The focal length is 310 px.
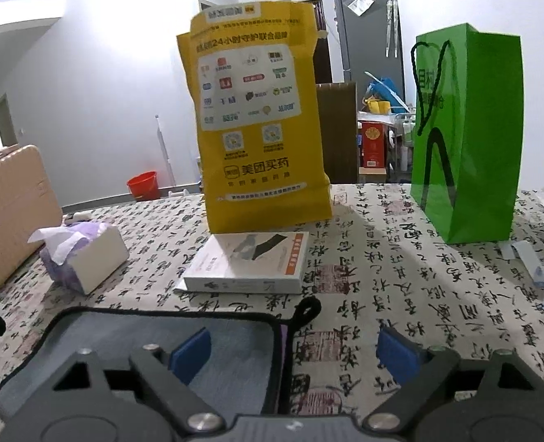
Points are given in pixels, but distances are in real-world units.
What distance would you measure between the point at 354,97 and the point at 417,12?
1.378 m

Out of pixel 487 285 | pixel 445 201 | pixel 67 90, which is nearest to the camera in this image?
pixel 487 285

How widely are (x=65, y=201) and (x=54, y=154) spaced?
2.035ft

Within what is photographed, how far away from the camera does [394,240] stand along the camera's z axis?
0.363 m

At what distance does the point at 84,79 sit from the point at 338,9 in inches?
100.84

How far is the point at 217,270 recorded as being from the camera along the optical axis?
328mm

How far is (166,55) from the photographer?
232.9 cm

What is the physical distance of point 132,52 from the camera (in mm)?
2338

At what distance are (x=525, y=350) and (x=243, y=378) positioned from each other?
24.2 centimetres

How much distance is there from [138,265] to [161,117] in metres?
2.558

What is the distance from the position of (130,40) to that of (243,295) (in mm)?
2976

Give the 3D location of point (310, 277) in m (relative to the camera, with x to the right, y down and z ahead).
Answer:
(0.042, 0.061, 0.328)

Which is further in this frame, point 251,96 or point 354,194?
point 354,194

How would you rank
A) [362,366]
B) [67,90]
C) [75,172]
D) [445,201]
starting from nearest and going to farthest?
[362,366], [445,201], [67,90], [75,172]

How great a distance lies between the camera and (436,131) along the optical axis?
34.9cm

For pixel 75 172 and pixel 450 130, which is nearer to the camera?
pixel 450 130

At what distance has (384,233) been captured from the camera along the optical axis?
0.385 meters

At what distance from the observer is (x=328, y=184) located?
42.4 cm

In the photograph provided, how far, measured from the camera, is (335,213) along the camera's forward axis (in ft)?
1.480

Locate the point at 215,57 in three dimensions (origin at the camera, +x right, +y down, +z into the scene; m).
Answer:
(-0.065, -0.183, 0.304)

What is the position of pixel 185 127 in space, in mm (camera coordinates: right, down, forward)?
(-795, -868, 2646)

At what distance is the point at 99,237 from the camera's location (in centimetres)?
38.8

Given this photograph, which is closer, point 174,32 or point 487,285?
point 487,285
